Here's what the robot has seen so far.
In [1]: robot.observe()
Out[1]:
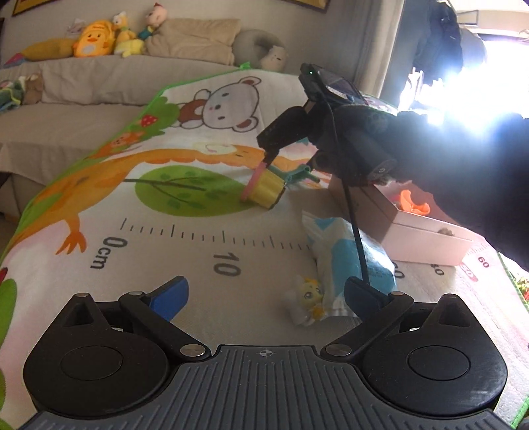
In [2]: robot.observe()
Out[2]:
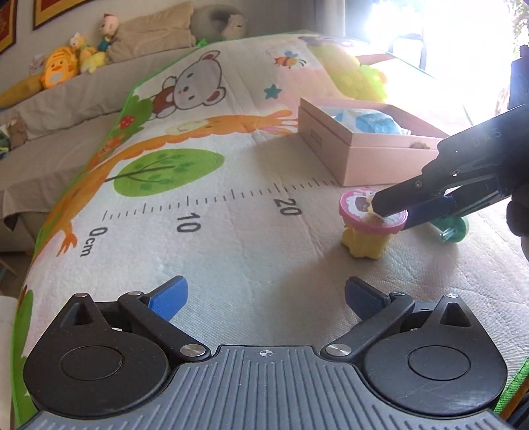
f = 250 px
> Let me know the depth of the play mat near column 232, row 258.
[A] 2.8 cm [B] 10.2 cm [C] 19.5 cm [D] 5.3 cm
[C] 19.5 cm
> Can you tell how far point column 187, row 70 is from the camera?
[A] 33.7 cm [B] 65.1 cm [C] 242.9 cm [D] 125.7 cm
[B] 65.1 cm
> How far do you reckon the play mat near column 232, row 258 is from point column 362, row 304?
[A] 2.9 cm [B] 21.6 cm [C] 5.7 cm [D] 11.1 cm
[D] 11.1 cm
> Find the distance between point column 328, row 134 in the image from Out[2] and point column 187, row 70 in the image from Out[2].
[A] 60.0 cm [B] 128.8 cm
[A] 60.0 cm
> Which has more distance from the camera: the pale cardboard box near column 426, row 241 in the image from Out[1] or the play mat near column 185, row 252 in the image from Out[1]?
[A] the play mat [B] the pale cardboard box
[B] the pale cardboard box
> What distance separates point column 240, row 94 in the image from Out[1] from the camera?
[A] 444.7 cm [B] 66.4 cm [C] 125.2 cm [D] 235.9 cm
[B] 66.4 cm
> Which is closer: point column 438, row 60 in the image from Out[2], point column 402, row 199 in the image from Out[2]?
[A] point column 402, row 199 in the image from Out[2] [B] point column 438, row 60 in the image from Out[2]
[A] point column 402, row 199 in the image from Out[2]
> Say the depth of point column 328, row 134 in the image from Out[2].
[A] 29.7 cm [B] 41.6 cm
[A] 29.7 cm
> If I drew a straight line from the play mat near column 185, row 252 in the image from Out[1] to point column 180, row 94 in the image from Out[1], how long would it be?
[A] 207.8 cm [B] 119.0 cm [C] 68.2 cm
[C] 68.2 cm
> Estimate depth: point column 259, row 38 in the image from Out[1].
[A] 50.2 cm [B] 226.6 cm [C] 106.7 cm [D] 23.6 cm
[C] 106.7 cm
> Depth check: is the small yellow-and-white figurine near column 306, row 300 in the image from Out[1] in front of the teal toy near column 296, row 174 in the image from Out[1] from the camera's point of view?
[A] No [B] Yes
[B] Yes
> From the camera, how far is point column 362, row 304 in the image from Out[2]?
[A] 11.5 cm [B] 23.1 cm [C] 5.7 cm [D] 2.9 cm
[A] 11.5 cm
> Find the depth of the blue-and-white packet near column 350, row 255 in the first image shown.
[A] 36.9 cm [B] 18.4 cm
[B] 18.4 cm
